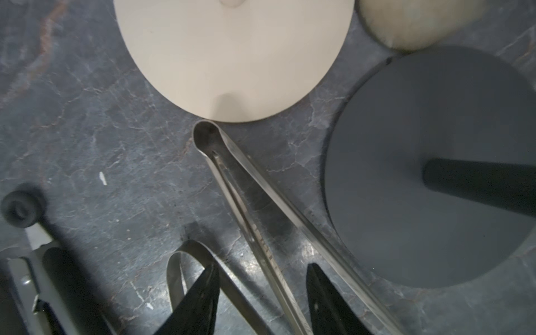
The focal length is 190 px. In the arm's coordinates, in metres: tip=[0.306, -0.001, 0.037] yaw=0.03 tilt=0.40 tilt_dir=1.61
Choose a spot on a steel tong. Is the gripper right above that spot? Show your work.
Steel tong: pixel (263, 243)
Going straight down, the gripper lands at: (263, 245)
Error right in the picture ≈ 0.000 m
Error up in the picture ≈ 0.000 m
Picture right, in the arm's axes = (cos(yaw), sin(yaw)) = (cos(0.03), sin(0.03)) = (1.000, 0.030)
Picture up, in the arm's axes = (-sin(yaw), cos(yaw)) = (-0.030, 1.000)
Move = error right × picture right + error up × picture up = 0.000 × (1.000, 0.030) + 0.000 × (-0.030, 1.000) = (0.000, 0.000) m
Target = tip + move = (0.306, -0.001) + (0.000, 0.000) = (0.306, -0.001) m
Distance to move = √(0.000² + 0.000²) = 0.000 m
Lined up (within 0.02 m)? 0.000 < 0.02, so yes
